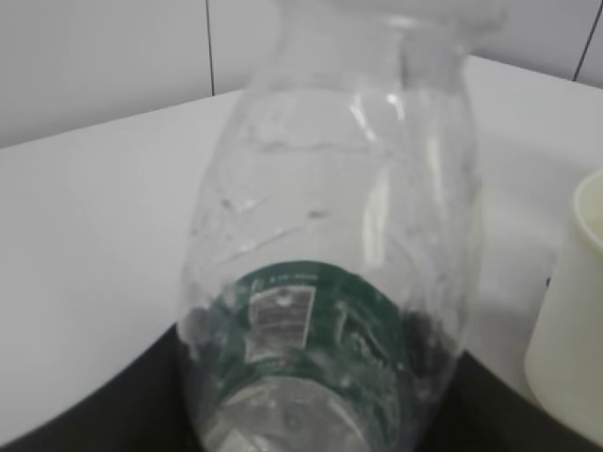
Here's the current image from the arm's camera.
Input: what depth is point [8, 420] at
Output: 168 mm
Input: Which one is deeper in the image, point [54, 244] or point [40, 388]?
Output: point [54, 244]
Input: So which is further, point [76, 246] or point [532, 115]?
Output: point [532, 115]
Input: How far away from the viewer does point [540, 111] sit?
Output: 508 mm
